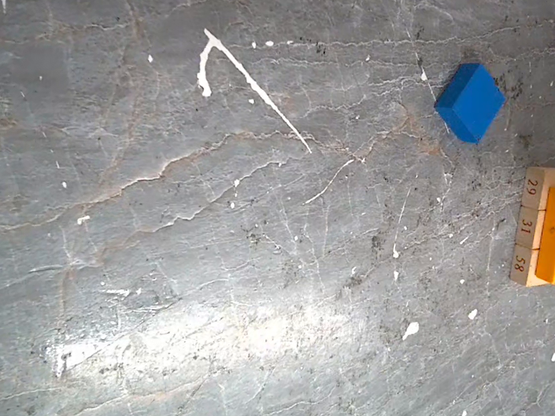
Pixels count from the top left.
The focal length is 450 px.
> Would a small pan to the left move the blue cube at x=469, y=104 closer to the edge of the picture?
yes
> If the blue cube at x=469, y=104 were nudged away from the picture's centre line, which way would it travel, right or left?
right
